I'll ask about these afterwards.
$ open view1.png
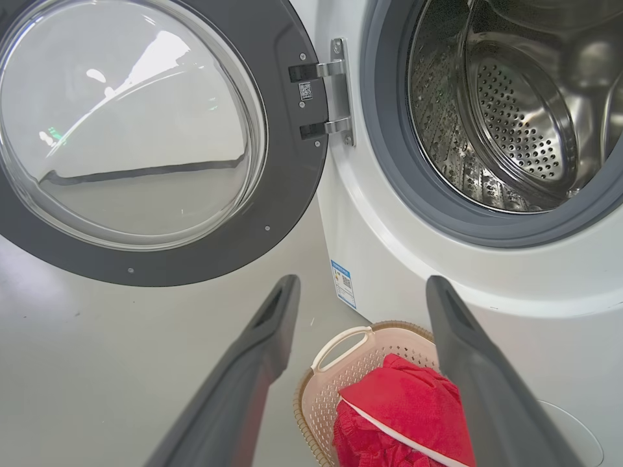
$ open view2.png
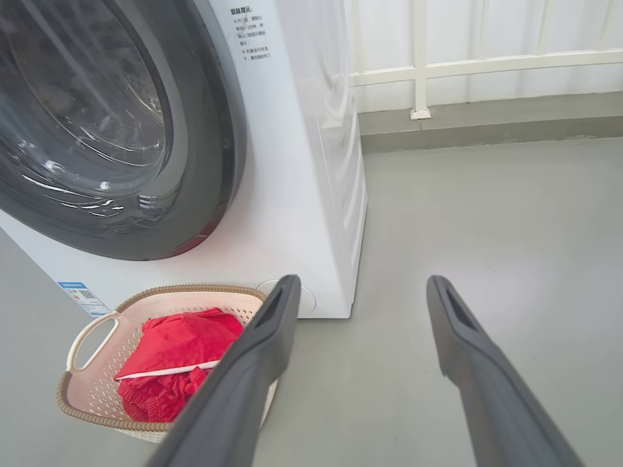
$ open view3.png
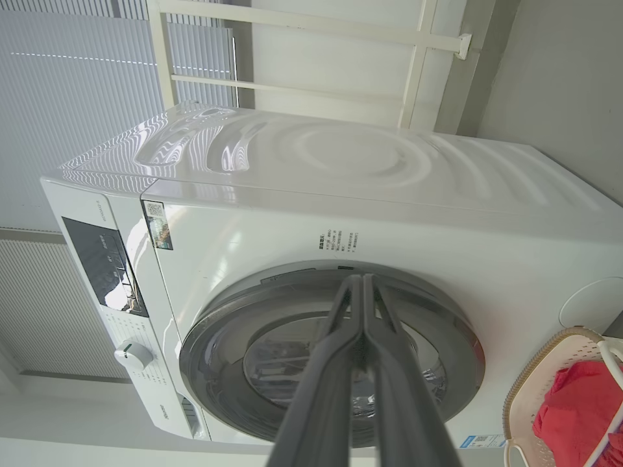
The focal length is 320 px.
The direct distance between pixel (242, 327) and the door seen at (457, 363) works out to 327 mm.
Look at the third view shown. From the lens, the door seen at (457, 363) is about 463 mm away.
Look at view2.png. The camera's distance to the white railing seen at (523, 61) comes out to 992 mm.
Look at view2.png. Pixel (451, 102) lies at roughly 1250 mm from the camera.
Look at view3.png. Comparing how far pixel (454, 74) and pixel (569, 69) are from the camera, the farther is pixel (454, 74).
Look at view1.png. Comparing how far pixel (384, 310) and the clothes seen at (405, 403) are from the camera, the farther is pixel (384, 310).
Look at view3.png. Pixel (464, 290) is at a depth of 429 mm.
